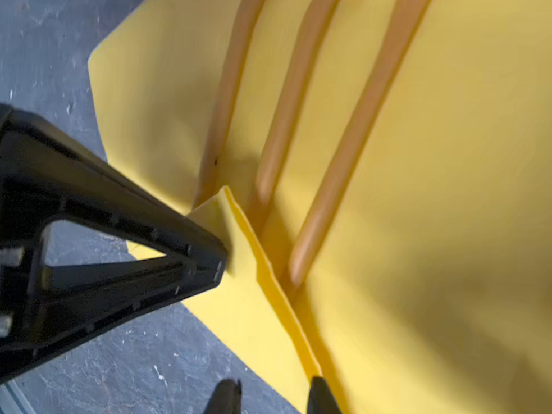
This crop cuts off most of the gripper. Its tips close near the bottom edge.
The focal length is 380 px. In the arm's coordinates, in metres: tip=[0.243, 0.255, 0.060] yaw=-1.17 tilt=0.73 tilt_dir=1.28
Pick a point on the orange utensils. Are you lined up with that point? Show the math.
Orange utensils: at (304, 54)
Going straight down, the gripper lands at: (344, 339)
Gap right in the image: about -0.014 m
Gap up in the image: about 0.094 m
Image right, in the arm's axes = (cos(yaw), sin(yaw)) = (cos(-1.17), sin(-1.17)) = (0.390, -0.921)
Image up, in the arm's axes = (-sin(yaw), cos(yaw)) = (0.921, 0.390)
Move = gap right * image right + gap up * image up = -0.014 * (0.390, -0.921) + 0.094 * (0.921, 0.390) = (0.081, 0.050) m
Target = tip + move = (0.243, 0.255) + (0.081, 0.050) = (0.324, 0.305) m
Length of the move = sqrt(0.081^2 + 0.050^2) = 0.095 m
Lined up (within 0.02 m)? 0.095 >= 0.02, so no
